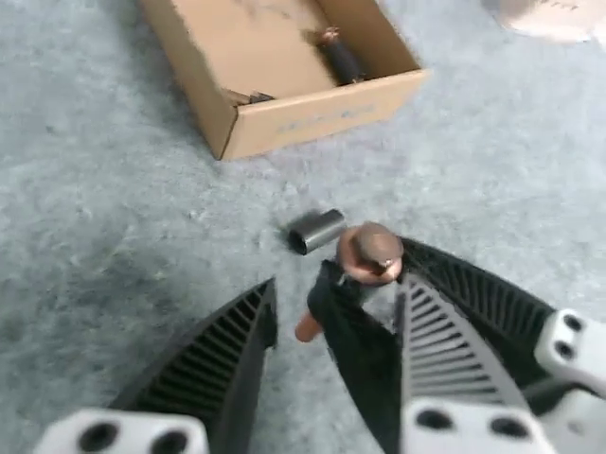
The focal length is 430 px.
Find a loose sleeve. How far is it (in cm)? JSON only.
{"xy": [314, 231], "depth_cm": 22.1}
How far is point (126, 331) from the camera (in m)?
0.183
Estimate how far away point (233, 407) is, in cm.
8.7
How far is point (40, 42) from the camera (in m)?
0.211
